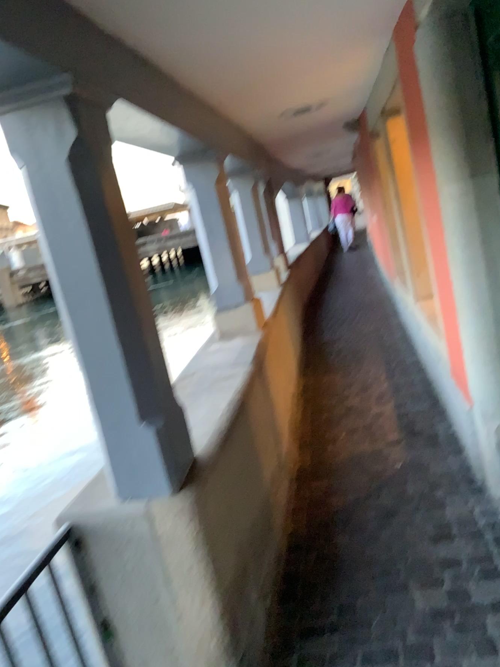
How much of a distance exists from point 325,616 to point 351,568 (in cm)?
26

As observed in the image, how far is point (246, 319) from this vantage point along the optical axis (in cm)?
368

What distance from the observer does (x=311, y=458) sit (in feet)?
11.1

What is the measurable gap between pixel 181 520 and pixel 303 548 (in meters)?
1.02

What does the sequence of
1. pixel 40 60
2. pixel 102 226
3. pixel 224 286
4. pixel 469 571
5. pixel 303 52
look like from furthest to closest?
pixel 224 286 → pixel 303 52 → pixel 469 571 → pixel 102 226 → pixel 40 60

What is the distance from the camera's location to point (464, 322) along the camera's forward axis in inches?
104

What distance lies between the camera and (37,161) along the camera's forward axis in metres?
1.56

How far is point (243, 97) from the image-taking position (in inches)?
133

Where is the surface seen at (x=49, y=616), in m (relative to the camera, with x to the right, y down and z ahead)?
(-0.51, 0.72, 1.53)

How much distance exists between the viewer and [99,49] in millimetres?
1645

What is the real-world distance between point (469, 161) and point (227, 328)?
5.77ft

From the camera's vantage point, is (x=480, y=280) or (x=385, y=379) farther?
(x=385, y=379)

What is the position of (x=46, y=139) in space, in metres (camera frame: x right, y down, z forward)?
(-0.52, -0.50, 1.55)

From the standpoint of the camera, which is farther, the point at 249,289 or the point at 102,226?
the point at 249,289

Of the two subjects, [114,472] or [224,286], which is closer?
[114,472]

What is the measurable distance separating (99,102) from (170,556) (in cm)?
130

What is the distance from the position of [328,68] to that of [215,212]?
1050 mm

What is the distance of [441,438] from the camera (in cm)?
324

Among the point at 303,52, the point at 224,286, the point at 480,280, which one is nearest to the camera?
the point at 480,280

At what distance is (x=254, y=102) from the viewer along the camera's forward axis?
3657 mm

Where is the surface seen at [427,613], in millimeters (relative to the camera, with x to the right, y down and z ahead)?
(591, 934, 2015)

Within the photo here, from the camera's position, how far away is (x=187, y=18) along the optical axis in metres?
2.03

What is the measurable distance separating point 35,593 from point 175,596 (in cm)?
44
